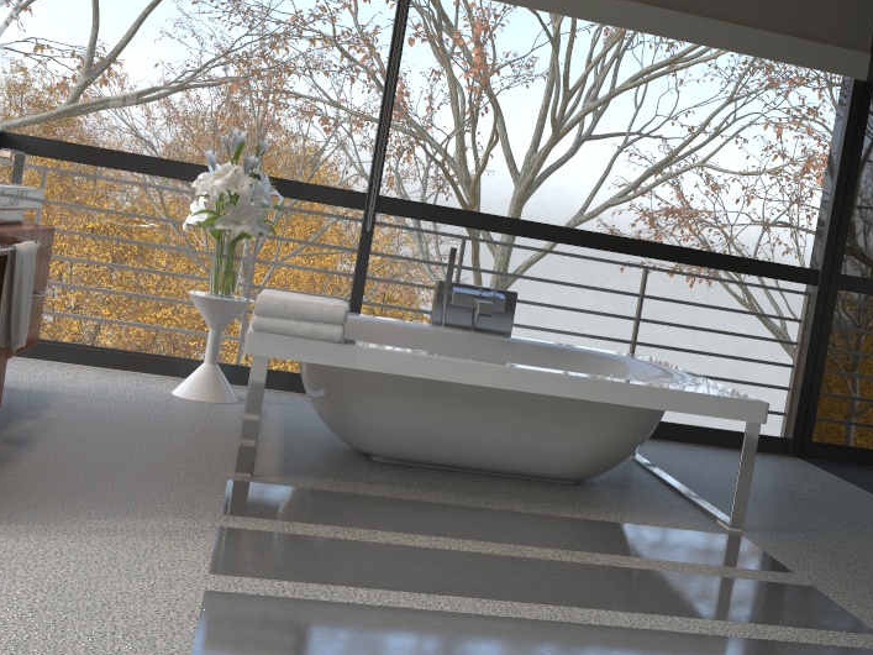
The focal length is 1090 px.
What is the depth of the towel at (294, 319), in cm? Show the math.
Edge pixels: (253, 308), (346, 321)
Actual size ≈ 33.4 cm
Size in the image = √((346 − 253)² + (321 − 308)²) = 94 px
Depth = focal length × actual size ÷ size in the image = 1090 × 33.4 ÷ 94 = 387.3 cm
